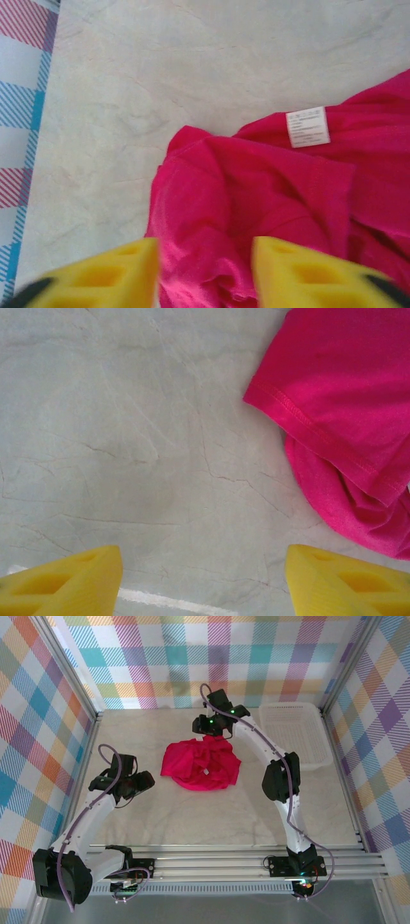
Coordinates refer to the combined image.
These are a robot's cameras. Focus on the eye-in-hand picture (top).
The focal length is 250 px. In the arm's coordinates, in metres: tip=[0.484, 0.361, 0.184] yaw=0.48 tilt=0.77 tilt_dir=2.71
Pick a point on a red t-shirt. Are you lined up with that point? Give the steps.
Red t-shirt: at (269, 212)
Where the gripper would land if it went straight down: (276, 219)
Offset right in the image ≈ -0.006 m
Offset up in the image ≈ 0.004 m
Image right, in the arm's axes = (cos(yaw), sin(yaw)) = (cos(0.48), sin(0.48)) = (0.887, 0.462)
Image up, in the arm's axes = (-sin(yaw), cos(yaw)) = (-0.462, 0.887)
Move = offset right × image right + offset up × image up = -0.006 × (0.887, 0.462) + 0.004 × (-0.462, 0.887) = (-0.007, 0.001) m
Target = tip + move = (0.484, 0.361) + (-0.007, 0.001) = (0.477, 0.362) m
Distance to move = √((-0.007)² + 0.001²) = 0.007 m
Lined up (within 0.02 m)? 0.007 < 0.02, so yes
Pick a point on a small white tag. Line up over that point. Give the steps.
Small white tag: at (308, 127)
Where the gripper would land if it went straight down: (276, 219)
Offset right in the image ≈ 0.019 m
Offset up in the image ≈ 0.071 m
Image right, in the arm's axes = (cos(yaw), sin(yaw)) = (cos(0.48), sin(0.48)) = (0.887, 0.462)
Image up, in the arm's axes = (-sin(yaw), cos(yaw)) = (-0.462, 0.887)
Move = offset right × image right + offset up × image up = 0.019 × (0.887, 0.462) + 0.071 × (-0.462, 0.887) = (-0.016, 0.072) m
Target = tip + move = (0.484, 0.361) + (-0.016, 0.072) = (0.468, 0.433) m
Distance to move = √((-0.016)² + 0.072²) = 0.074 m
Lined up already (within 0.02 m)? 0.074 ≥ 0.02, so no
